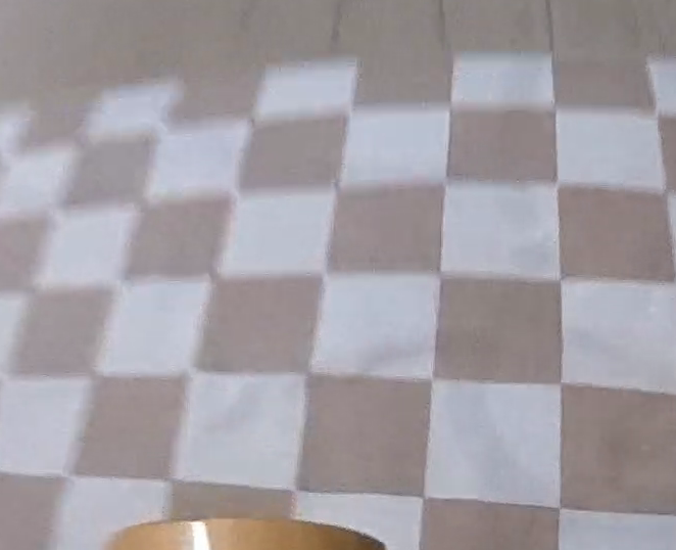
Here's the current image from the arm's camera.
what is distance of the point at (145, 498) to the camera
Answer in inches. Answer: 9.0 in
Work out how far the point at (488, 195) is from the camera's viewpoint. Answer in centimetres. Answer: 26.5 cm
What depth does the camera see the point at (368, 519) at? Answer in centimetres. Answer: 21.1 cm
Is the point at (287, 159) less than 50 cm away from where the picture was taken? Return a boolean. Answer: true
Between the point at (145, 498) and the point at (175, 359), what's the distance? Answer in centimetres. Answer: 5.0 cm
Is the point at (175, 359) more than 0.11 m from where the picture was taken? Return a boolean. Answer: true
